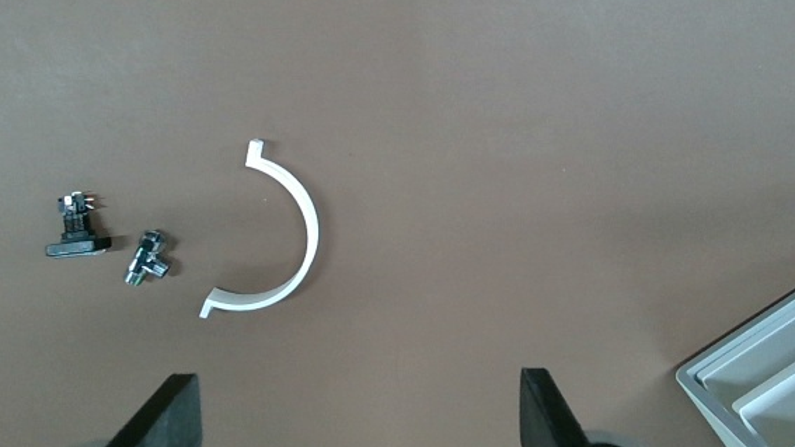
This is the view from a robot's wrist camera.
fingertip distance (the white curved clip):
44.0 centimeters
